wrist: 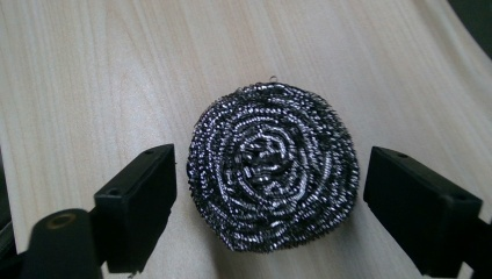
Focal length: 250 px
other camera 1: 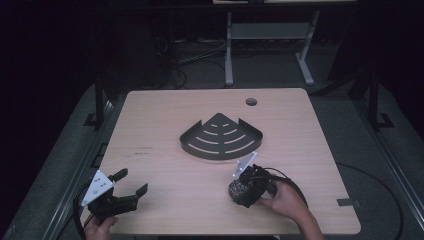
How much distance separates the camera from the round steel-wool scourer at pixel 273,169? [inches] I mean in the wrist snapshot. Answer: About 3.1 inches.
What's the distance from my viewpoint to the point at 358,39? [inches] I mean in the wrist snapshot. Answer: Estimated at 4.9 inches.
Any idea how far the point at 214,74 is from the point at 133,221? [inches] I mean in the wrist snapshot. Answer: Roughly 3.2 inches in a straight line.
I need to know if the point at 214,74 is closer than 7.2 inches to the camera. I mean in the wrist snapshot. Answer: yes
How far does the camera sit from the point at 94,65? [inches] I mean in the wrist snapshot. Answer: Somewhere near 5.1 inches.
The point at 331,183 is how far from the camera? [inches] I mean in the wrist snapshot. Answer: The camera is 3.1 inches from the point at 331,183.
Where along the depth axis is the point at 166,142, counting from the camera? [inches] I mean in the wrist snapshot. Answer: I'd estimate 4.7 inches.
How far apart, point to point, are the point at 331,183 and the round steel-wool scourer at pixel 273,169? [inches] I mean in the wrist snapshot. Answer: Roughly 0.7 inches.
